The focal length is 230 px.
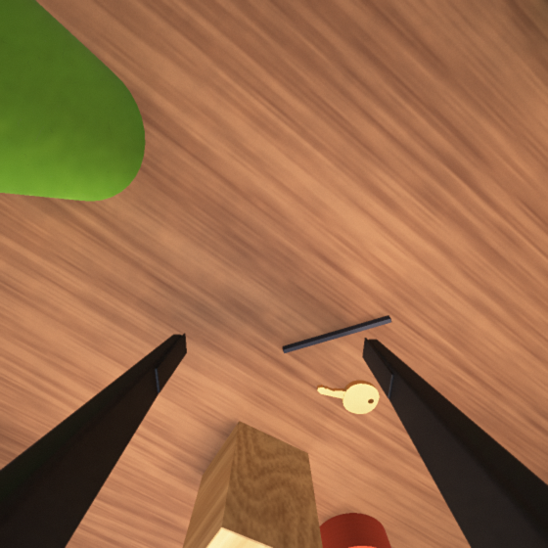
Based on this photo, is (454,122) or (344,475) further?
(344,475)

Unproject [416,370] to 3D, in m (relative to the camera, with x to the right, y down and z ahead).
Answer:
(0.095, 0.064, 0.151)

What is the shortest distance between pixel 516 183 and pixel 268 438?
0.217m

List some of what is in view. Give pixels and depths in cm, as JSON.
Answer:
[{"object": "cube", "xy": [255, 496], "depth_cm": 12.3}, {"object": "key", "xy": [354, 395], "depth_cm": 15.2}]

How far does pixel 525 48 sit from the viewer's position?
110mm

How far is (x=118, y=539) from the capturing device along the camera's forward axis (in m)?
0.187

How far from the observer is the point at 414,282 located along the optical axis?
0.450 ft

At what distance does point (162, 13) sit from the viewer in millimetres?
106

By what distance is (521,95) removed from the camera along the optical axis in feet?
0.376

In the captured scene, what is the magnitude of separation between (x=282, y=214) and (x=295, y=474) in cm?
16.4

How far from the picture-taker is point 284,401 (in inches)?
6.17

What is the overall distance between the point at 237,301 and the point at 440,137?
0.143 metres

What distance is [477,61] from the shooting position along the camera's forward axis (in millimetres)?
111

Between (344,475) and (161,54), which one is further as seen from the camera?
(344,475)

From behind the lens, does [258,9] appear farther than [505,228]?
No

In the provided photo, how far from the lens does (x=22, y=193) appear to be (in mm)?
89

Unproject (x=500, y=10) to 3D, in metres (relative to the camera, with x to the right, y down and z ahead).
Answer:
(0.106, -0.124, 0.106)

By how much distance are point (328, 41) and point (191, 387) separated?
0.688 ft
